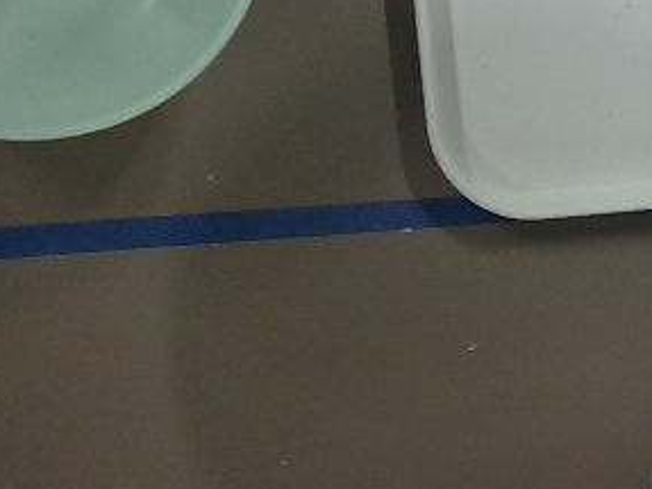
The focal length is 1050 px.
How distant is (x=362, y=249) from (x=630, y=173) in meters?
0.100

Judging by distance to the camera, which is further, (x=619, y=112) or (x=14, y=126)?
(x=619, y=112)

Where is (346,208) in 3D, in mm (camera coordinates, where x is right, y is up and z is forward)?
(7, 12, 354)

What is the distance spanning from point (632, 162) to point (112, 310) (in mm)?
186

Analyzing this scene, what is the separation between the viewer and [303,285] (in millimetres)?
351

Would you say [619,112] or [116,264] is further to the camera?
[619,112]

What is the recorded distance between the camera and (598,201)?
0.359m

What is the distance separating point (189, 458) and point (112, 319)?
0.051m

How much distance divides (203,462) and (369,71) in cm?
14.0

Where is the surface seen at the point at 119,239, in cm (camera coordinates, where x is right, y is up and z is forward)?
(-6.6, 0.2, 34.1)

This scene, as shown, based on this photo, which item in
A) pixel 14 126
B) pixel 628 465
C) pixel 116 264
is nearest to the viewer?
pixel 14 126

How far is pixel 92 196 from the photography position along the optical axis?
340 millimetres

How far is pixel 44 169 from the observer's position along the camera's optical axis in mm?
337

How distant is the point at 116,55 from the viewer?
317mm

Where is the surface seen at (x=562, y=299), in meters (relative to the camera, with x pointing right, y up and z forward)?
(0.083, -0.019, 0.366)

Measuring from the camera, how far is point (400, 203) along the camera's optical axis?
357mm

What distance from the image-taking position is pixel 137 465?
1.118ft

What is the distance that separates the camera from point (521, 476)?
361mm

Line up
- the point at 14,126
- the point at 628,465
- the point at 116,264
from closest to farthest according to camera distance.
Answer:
1. the point at 14,126
2. the point at 116,264
3. the point at 628,465

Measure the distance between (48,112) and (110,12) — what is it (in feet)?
0.151

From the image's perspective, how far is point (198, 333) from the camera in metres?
0.345

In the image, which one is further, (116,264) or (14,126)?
(116,264)

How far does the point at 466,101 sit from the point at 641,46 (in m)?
0.070
